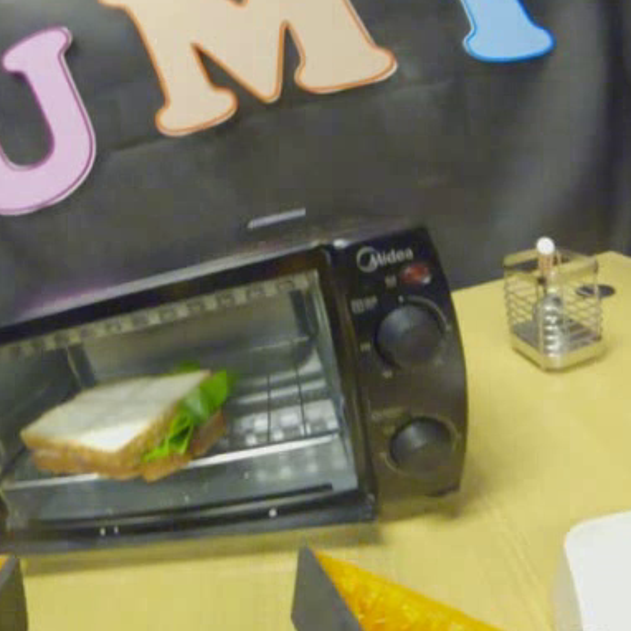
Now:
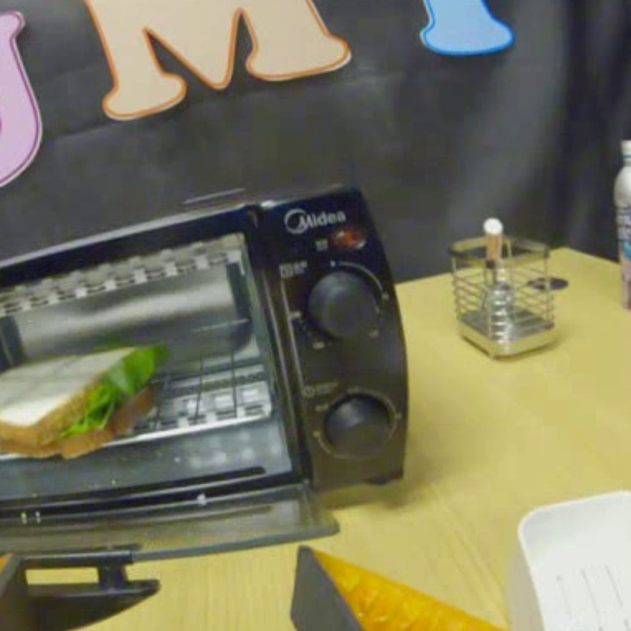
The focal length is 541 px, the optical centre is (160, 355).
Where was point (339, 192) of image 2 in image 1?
[406, 229]
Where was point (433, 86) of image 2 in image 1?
[478, 94]
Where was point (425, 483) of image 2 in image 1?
[479, 496]
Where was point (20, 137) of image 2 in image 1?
[74, 153]
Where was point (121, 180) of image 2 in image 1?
[177, 194]
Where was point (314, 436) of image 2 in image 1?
[380, 457]
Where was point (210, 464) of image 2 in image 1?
[277, 480]
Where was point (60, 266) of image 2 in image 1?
[139, 302]
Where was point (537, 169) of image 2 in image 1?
[583, 174]
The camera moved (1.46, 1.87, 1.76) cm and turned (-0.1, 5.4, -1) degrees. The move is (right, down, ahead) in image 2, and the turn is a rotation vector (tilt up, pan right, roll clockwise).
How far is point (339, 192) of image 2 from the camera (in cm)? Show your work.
Match in image 1: (406, 229)
Lens distortion: too large to triangulate
Estimated depth: about 23.9 cm
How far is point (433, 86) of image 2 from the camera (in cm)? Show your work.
Match in image 1: (478, 94)
Lens distortion: too large to triangulate
Estimated depth: about 60.5 cm
